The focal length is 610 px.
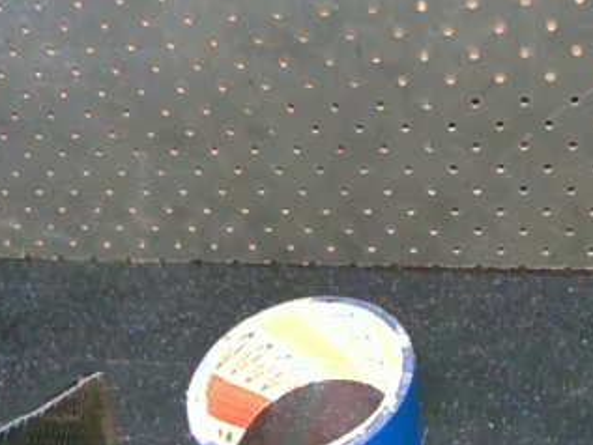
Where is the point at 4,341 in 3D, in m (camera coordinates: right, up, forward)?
(-0.164, -0.067, 0.385)

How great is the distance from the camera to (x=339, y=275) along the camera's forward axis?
14.82 inches

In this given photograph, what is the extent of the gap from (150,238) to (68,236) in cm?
6.1

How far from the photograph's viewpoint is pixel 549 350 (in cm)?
29.2

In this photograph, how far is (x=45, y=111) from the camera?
39.6cm

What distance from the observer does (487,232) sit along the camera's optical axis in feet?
1.13

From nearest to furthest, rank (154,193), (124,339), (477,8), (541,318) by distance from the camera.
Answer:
1. (477,8)
2. (541,318)
3. (124,339)
4. (154,193)

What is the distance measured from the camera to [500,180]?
1.071 feet

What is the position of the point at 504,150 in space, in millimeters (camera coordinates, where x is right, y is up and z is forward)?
(112, 39, 317)

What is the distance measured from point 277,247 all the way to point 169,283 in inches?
2.83

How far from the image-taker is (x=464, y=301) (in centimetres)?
33.4

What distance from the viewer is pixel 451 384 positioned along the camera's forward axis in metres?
0.29

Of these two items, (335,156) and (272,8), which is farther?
(335,156)

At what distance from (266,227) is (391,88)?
4.77 inches

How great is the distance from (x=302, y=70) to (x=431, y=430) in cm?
19.4

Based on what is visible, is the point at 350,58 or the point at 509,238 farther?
the point at 509,238

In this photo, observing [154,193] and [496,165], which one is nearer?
[496,165]

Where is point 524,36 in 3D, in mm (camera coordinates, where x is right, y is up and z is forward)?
(113, 92, 286)

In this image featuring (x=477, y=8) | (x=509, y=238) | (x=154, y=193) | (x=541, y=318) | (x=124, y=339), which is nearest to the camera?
(x=477, y=8)

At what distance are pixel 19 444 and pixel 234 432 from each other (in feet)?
0.66

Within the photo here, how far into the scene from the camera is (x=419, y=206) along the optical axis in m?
0.35

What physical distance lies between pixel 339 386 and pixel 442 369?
0.05 meters

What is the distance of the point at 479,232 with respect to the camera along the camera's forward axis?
1.133 ft
